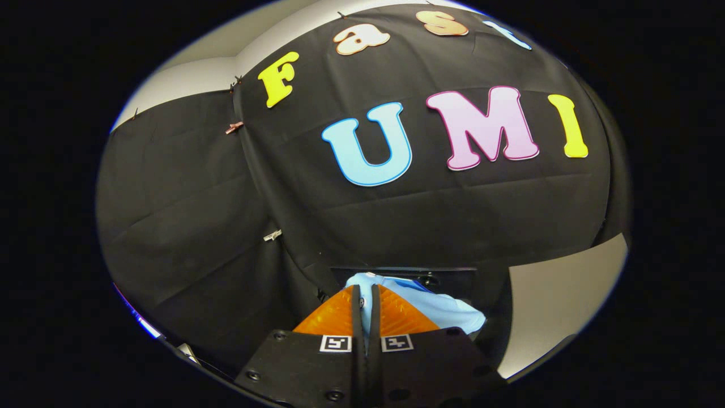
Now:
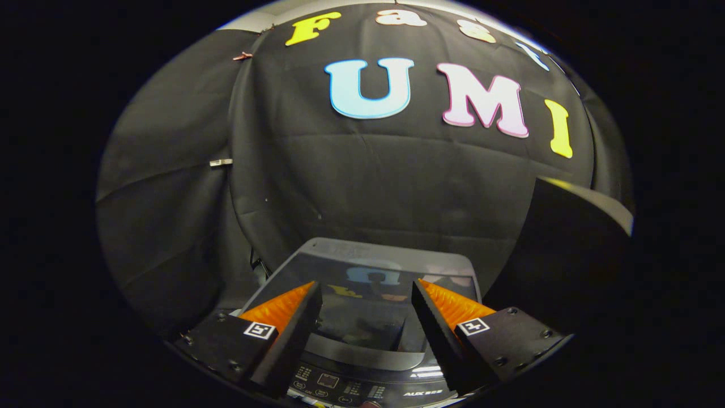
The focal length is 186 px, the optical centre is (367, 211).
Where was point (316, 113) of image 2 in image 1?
[335, 184]
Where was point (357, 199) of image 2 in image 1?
[393, 248]
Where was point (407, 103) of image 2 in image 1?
[411, 160]
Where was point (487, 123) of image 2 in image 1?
[493, 157]
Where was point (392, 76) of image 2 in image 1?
[387, 131]
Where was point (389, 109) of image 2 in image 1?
[397, 170]
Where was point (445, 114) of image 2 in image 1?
[449, 162]
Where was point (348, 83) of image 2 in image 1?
[350, 150]
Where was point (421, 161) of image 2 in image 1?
[438, 210]
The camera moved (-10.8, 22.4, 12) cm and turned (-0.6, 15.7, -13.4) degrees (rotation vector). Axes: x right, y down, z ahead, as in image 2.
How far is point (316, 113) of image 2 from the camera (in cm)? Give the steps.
Same point in image 1: (335, 184)
Lens distortion: too large to triangulate
Depth ≈ 56.7 cm
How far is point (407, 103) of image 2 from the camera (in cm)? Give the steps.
Same point in image 1: (411, 160)
Lens distortion: too large to triangulate
Depth ≈ 51.6 cm
